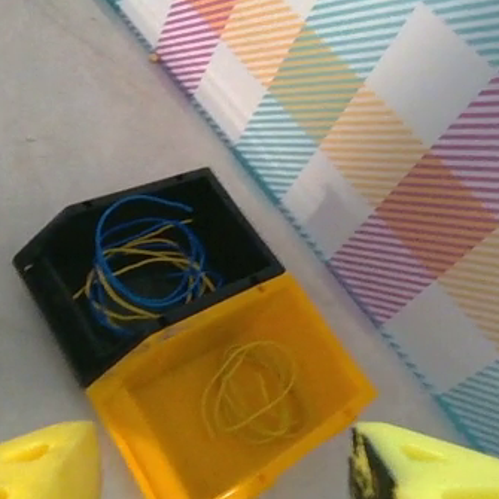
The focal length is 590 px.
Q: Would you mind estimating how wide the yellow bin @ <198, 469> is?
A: My estimate is 12 cm.
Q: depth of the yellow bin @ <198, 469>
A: It's roughly 44 cm from the lens.
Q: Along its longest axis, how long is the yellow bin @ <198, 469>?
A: It's about 18 cm long.
